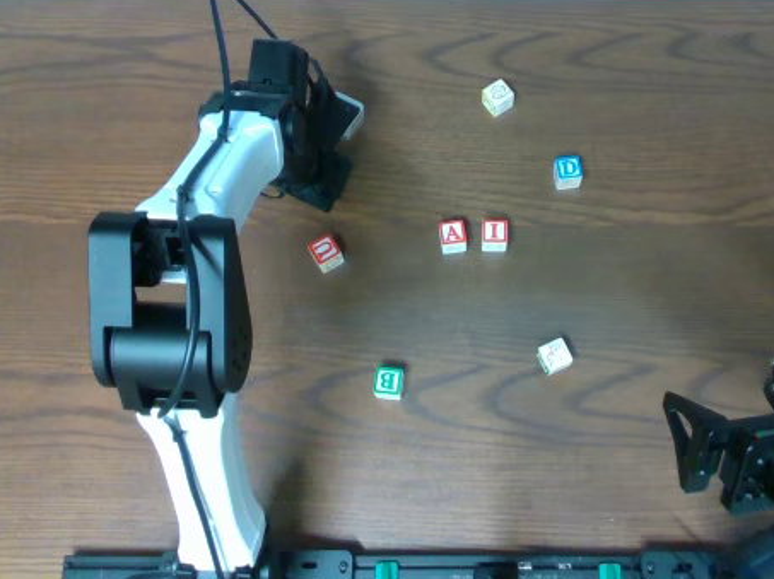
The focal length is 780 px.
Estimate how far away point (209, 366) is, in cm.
53.3
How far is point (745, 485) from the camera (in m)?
0.558
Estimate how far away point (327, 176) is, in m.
0.872
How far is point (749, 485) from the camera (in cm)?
55.9
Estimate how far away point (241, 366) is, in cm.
56.7
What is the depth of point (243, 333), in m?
0.568
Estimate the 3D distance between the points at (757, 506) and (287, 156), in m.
0.494
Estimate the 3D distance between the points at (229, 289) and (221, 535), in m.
0.237
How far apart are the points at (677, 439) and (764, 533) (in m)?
0.182
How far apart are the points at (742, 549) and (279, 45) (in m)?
0.643
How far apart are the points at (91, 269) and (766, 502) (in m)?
0.503
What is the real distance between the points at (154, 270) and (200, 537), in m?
0.235
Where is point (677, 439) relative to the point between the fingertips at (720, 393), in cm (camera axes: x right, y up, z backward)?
-4.6, -3.0, 4.0
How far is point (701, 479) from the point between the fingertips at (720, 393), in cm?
9.5
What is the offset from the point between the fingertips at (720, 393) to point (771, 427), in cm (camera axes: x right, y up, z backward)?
0.7, -1.0, 9.5
